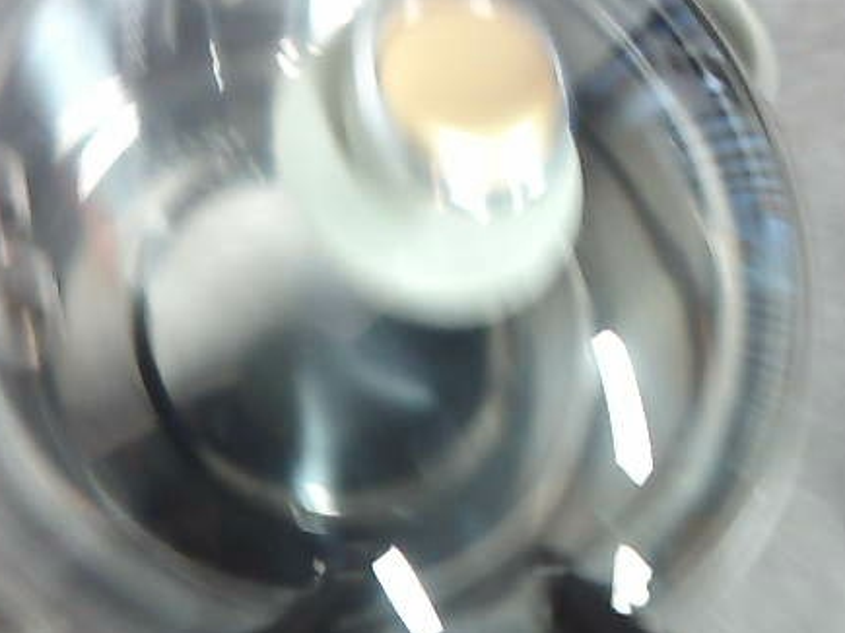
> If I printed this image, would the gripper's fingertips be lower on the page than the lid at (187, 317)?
yes
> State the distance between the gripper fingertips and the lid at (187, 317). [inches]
~6.5 in
